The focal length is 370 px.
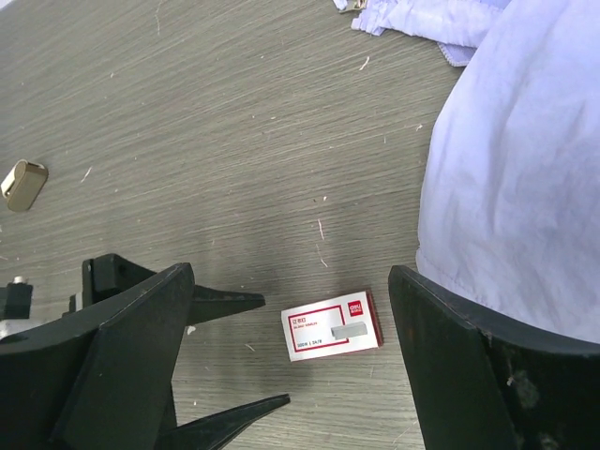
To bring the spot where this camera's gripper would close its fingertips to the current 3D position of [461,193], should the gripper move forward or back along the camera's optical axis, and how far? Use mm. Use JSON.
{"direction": "forward", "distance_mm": 44}

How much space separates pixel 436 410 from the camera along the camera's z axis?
3.99 inches

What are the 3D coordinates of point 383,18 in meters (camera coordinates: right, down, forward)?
(0.069, -0.162, 0.281)

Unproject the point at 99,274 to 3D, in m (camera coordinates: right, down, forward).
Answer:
(-0.105, 0.024, 0.197)

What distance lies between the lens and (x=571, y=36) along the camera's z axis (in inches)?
6.16

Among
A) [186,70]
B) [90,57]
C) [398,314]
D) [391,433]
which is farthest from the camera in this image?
[90,57]

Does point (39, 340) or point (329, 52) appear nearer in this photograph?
point (39, 340)

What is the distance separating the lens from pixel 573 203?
0.140 m

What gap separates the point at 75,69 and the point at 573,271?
0.562 metres

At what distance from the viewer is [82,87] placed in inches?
18.18

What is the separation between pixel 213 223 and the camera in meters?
0.339

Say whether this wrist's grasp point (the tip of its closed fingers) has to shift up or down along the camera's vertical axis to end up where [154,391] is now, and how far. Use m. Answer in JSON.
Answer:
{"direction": "down", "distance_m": 0.032}

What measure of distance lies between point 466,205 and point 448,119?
0.049 metres

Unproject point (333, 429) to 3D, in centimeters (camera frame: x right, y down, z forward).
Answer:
(2.8, 14.5, 26.4)

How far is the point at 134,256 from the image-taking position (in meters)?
0.379

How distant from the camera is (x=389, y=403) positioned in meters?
0.249

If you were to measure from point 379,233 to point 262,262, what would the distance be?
0.100 meters

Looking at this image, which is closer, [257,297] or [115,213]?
[257,297]

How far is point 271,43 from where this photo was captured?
337mm

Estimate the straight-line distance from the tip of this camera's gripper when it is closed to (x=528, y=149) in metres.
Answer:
0.116

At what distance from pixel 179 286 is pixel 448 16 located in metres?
0.252

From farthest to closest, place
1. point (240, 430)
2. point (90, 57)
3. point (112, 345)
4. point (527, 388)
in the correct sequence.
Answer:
point (90, 57) → point (240, 430) → point (112, 345) → point (527, 388)

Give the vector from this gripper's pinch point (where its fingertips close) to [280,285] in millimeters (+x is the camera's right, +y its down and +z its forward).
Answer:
(-9, 28, 149)

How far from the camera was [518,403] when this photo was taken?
64mm

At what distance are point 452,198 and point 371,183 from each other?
0.084 m

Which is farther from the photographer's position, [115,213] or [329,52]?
[115,213]

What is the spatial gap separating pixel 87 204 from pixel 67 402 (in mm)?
412
